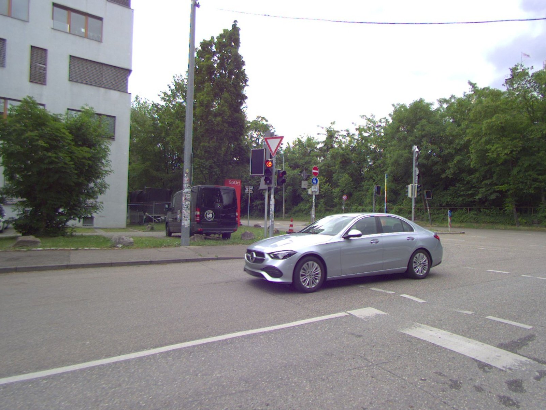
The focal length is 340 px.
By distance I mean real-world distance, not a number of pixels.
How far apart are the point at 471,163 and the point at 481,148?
3.34m

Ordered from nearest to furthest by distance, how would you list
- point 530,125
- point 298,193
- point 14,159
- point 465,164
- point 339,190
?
1. point 14,159
2. point 530,125
3. point 465,164
4. point 339,190
5. point 298,193

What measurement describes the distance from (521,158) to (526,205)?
4612 millimetres

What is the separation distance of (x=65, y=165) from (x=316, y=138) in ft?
164

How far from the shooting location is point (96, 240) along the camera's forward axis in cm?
1151

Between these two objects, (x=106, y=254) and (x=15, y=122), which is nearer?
(x=106, y=254)

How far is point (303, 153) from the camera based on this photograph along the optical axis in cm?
5834

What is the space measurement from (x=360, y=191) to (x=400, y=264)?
40.5 metres

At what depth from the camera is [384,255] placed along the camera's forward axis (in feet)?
23.0

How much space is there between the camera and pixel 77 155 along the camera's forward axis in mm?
13030

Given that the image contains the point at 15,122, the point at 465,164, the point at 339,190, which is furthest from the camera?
the point at 339,190

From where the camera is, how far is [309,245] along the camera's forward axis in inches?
256

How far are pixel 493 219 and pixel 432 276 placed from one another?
2766cm

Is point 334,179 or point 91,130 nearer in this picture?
point 91,130

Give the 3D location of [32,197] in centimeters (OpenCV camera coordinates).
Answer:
(-996, -29, 1367)

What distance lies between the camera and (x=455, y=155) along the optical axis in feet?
101

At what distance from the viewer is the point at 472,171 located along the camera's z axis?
98.9 ft

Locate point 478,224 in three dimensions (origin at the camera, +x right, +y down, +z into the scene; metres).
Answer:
(17.75, 1.60, 29.48)

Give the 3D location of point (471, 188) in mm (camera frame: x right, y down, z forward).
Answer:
(18128, -1410, 31268)

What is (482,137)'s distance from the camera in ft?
88.8

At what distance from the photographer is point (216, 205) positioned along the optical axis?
46.4ft

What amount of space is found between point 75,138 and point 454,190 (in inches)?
1288

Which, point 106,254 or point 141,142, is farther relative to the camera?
point 141,142
